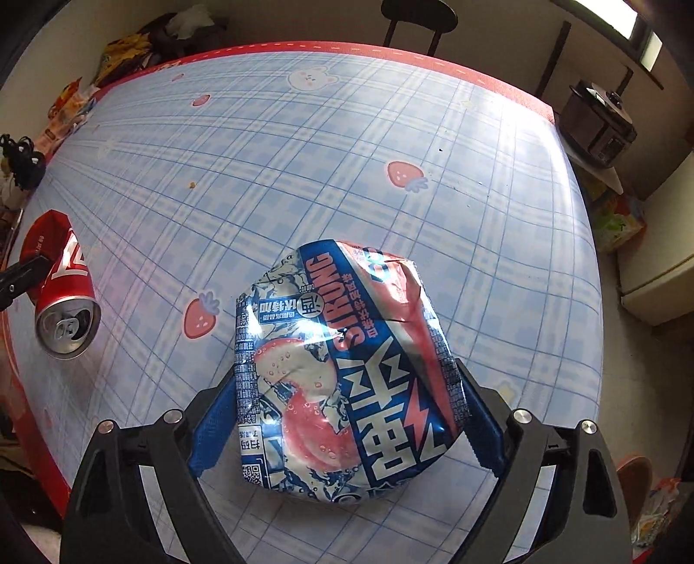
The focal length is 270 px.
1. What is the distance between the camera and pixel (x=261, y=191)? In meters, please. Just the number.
0.171
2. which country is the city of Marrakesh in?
Morocco
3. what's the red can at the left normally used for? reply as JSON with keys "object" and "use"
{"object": "red can", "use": "holding a drink"}
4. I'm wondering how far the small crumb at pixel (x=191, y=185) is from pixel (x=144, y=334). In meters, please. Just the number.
0.122
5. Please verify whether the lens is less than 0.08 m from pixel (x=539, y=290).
no
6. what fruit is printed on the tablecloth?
Pink-red strawberries are printed on it.
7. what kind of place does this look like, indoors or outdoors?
indoors, in a room
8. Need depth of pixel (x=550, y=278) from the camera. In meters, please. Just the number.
0.130
